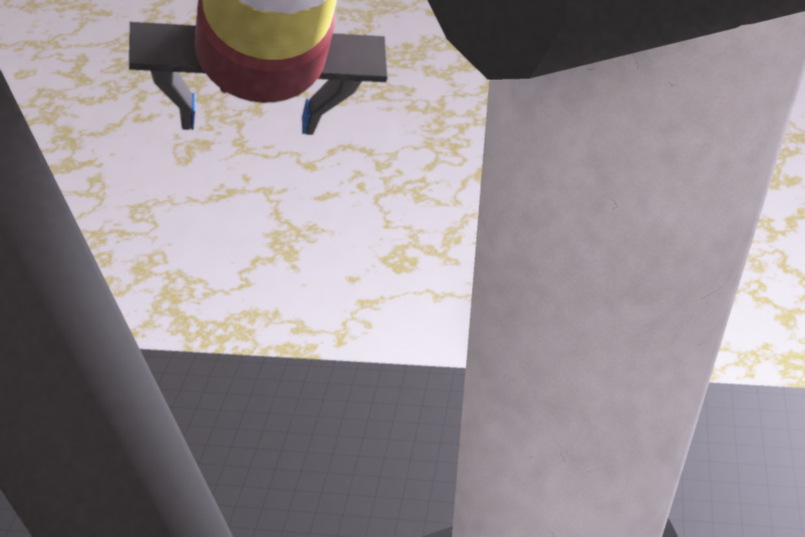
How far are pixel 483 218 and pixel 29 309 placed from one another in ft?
0.36

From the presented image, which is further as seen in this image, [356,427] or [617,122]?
[356,427]

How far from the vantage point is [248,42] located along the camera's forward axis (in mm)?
546

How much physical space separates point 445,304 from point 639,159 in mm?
2101

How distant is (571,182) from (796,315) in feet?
6.94

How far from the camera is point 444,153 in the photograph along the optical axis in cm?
277.5

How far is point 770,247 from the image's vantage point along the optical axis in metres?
2.42

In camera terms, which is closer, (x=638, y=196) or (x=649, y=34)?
(x=649, y=34)

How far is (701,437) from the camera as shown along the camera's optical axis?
717 millimetres

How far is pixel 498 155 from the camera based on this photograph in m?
0.26

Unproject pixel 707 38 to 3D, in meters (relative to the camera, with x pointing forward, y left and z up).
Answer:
(0.213, -0.052, 0.039)

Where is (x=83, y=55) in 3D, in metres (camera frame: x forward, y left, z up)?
(3.289, 0.838, 0.558)

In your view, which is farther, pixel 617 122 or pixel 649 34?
pixel 617 122

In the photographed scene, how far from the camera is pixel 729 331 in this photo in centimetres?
222.1

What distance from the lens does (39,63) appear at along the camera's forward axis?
3.27 m

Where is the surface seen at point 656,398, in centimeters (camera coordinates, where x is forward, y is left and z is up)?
(28.7, -5.8, -3.0)

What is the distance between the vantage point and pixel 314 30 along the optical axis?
549mm

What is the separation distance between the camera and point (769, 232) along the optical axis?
2.46 metres

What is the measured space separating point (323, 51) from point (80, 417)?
11.50 inches

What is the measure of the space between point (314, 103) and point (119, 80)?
103.22 inches

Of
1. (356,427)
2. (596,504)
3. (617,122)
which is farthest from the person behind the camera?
(356,427)

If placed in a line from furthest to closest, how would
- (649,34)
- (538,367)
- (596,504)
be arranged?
(596,504)
(538,367)
(649,34)
